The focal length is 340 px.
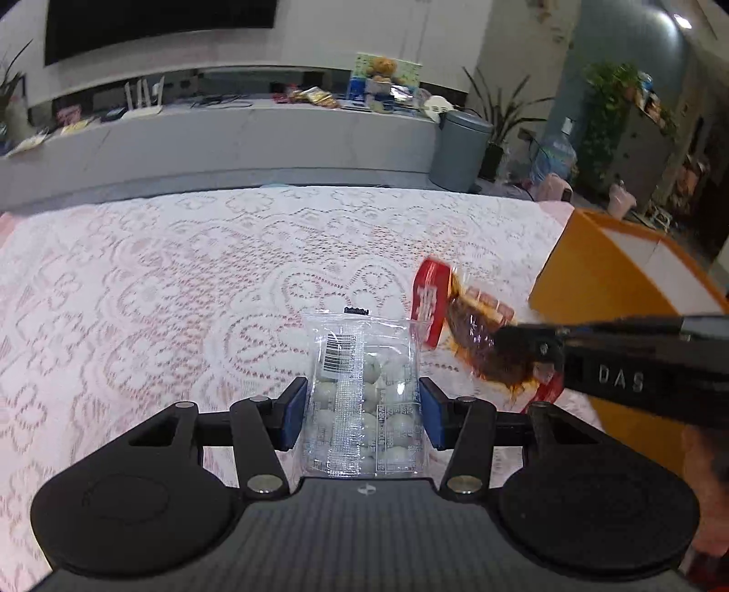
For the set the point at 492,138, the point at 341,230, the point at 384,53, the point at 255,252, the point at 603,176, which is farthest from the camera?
the point at 603,176

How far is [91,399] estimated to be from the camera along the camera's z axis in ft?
0.55

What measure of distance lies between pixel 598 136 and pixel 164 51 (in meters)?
2.89

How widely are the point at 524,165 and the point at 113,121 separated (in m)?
2.58

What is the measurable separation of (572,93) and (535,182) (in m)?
0.81

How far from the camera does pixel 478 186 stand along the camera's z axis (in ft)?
5.54

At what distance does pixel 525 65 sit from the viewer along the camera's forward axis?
5.269 ft

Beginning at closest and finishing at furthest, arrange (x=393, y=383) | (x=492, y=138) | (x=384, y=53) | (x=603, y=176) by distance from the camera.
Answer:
(x=393, y=383), (x=384, y=53), (x=492, y=138), (x=603, y=176)

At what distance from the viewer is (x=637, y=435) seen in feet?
0.60

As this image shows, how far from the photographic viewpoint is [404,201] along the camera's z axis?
0.46 metres

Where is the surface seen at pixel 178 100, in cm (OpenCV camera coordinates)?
(-89.8, -98.0, 124.1)

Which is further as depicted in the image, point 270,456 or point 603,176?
point 603,176

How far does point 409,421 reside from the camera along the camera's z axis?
13.3 centimetres

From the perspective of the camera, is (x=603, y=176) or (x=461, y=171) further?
(x=603, y=176)

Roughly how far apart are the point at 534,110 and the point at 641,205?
1.71m

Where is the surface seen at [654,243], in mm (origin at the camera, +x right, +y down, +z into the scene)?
(377, -78, 317)

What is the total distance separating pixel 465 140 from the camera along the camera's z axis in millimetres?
1441

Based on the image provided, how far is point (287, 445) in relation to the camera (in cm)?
9.8

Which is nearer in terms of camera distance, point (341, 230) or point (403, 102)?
point (341, 230)

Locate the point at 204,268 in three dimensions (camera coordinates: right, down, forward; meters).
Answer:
(-0.146, -0.032, 0.285)

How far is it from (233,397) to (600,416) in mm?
285

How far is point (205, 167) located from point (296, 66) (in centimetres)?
69.6

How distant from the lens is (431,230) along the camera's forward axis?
1.333 ft
